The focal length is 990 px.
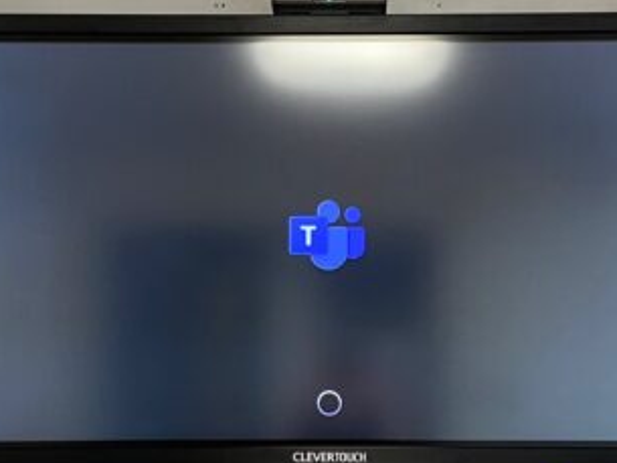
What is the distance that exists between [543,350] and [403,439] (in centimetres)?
42

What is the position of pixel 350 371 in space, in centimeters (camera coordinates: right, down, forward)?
(11, 36, 254)

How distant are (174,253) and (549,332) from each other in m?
0.98

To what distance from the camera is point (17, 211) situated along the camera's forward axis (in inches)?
103

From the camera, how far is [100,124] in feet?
8.58

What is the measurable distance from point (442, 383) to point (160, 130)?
98 centimetres

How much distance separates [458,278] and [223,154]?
2.26 feet

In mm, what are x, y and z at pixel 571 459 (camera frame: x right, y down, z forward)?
(662, 576, 2475)

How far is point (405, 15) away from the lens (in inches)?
105

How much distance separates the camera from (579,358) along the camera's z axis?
251 cm

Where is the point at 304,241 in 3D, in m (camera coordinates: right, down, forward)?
(-0.01, 0.03, 2.57)

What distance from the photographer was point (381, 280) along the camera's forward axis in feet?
8.39

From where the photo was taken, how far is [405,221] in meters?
2.56

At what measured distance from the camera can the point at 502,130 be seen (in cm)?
257

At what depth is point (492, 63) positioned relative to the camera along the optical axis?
2594 mm

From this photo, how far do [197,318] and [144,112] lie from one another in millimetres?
557

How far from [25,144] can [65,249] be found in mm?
299

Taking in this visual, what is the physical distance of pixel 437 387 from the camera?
8.29ft
